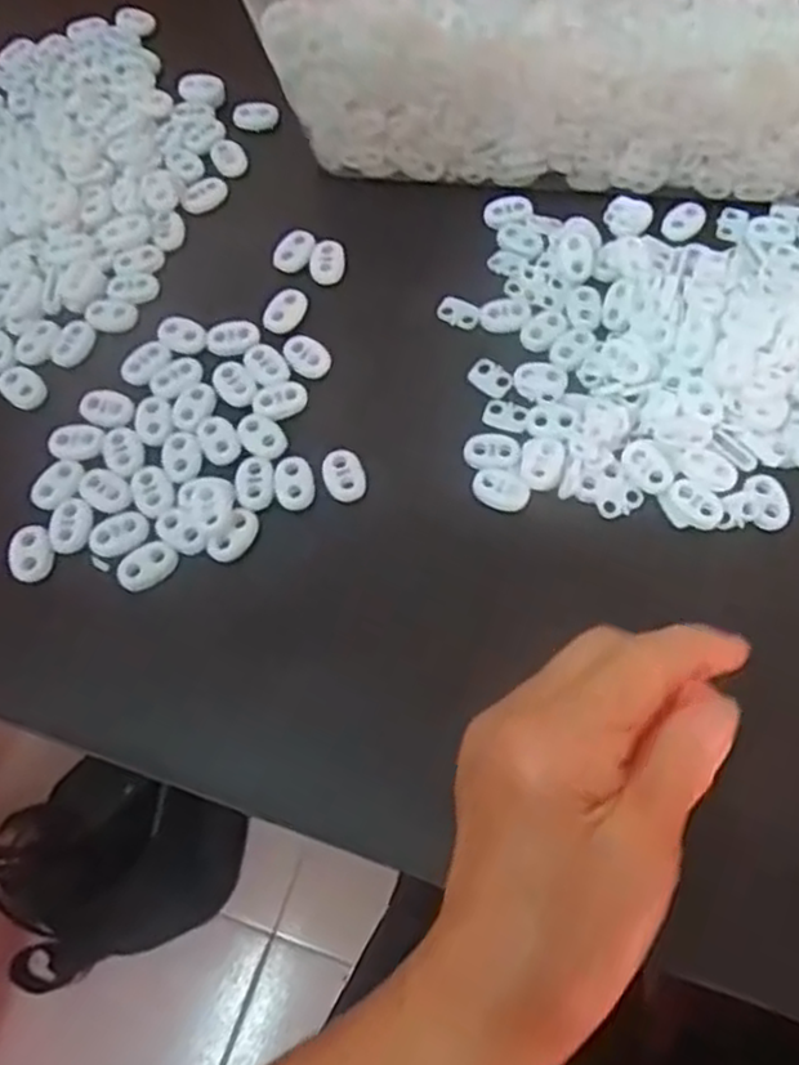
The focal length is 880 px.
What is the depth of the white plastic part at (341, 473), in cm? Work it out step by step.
Opposite edges: (344, 449), (344, 504)
Real size ≈ 2.2 cm
Apparent size = 504 − 449 = 55 px
Depth = focal length × real size ÷ apparent size = 880 × 2.2 ÷ 55 = 35.2 cm
